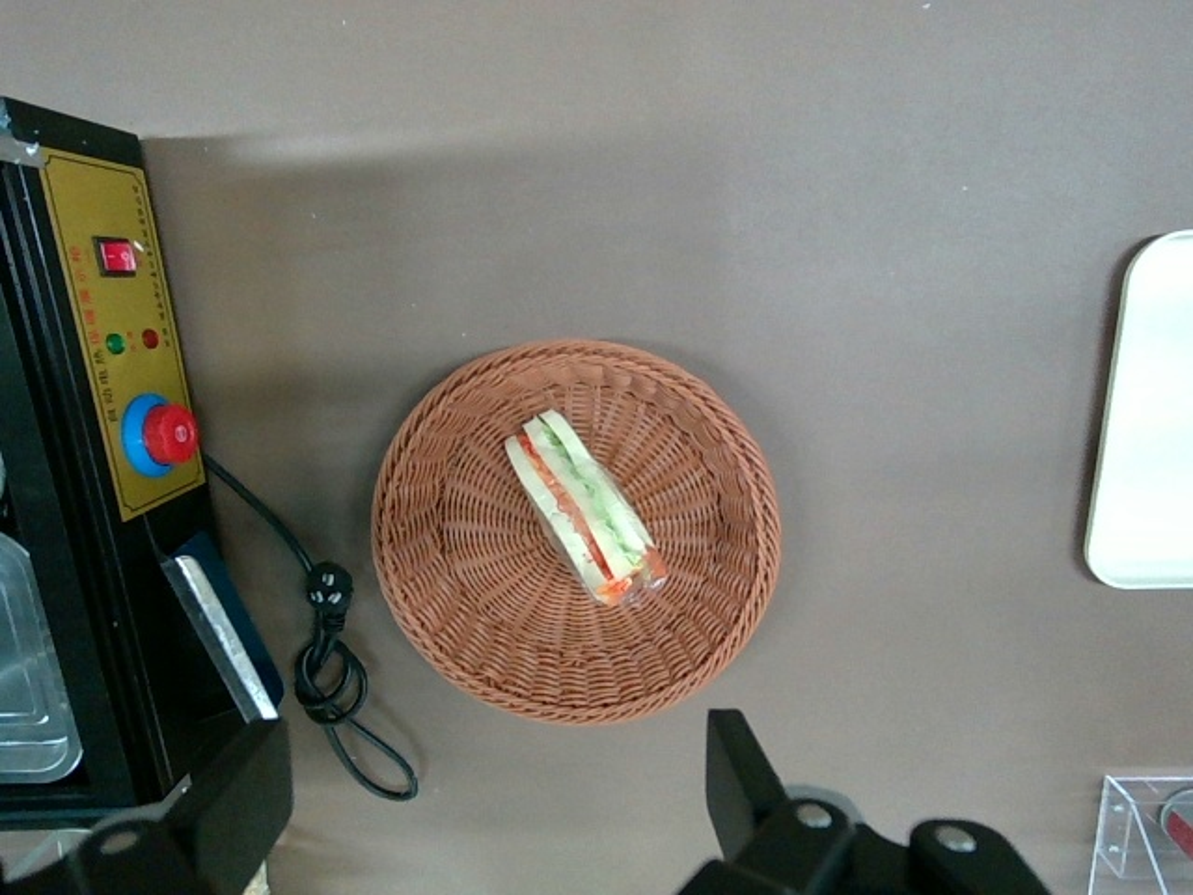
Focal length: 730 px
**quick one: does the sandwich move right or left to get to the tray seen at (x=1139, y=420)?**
right

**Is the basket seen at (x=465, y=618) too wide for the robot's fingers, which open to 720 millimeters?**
no

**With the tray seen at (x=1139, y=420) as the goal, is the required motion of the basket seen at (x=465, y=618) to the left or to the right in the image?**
right

